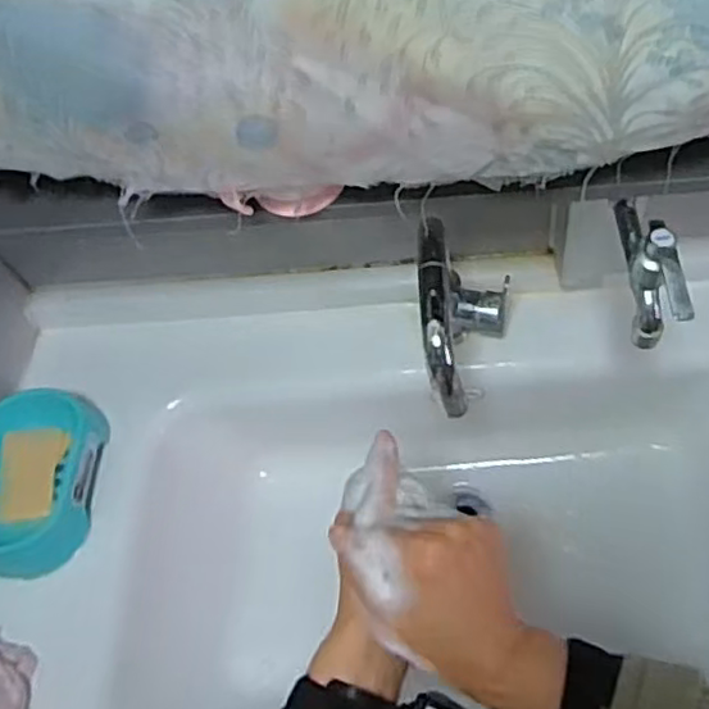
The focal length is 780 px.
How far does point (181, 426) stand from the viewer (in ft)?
2.786

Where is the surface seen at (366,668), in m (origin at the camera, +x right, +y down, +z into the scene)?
(0.013, 0.181, 0.508)

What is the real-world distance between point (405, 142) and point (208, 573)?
0.555 metres

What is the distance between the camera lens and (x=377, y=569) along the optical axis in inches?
19.14

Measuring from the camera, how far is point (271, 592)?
2.864ft

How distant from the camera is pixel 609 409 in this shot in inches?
32.48

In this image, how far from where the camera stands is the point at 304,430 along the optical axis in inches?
35.04

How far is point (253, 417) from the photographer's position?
0.875 m

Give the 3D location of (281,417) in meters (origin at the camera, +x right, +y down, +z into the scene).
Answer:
(-0.071, 0.059, 0.883)

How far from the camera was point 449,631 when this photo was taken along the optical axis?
1.550ft

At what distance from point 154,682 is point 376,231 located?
0.473 metres

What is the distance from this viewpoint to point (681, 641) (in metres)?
0.777

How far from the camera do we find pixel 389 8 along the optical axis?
1.203 ft

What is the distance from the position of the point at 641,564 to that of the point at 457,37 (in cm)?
61.8

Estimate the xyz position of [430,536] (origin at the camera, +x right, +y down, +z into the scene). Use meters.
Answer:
(0.049, 0.102, 0.481)
